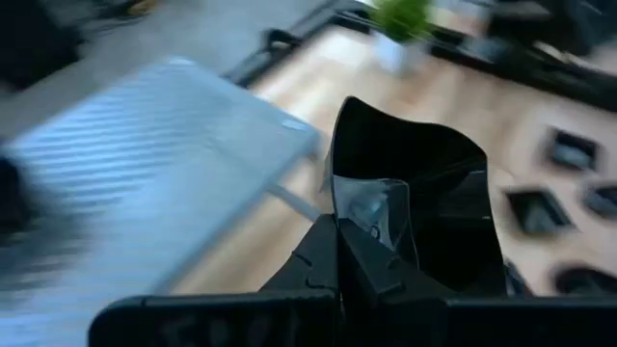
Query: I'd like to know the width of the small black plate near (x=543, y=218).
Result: It measures about 5.7 centimetres.
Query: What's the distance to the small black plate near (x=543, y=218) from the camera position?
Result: 37.3 centimetres from the camera.
